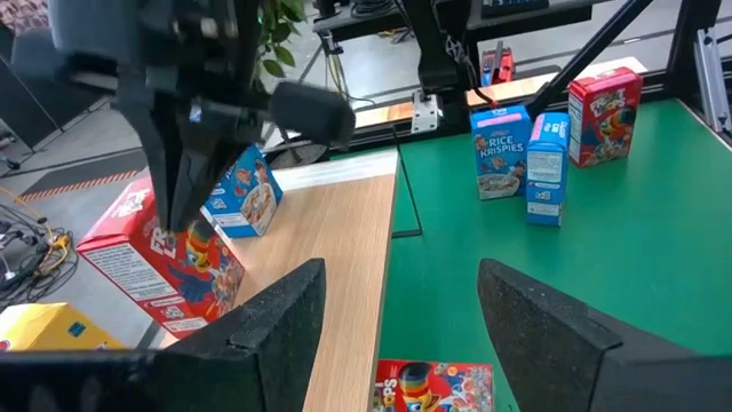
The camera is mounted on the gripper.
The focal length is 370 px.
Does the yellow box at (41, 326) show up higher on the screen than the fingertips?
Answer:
no
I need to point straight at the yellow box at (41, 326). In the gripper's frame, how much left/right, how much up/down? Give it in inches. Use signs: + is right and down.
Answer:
(-7.0, 2.6)
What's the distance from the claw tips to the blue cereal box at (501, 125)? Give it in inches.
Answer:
16.3
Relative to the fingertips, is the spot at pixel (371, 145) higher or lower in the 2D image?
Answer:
higher
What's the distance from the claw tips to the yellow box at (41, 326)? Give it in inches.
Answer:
7.8
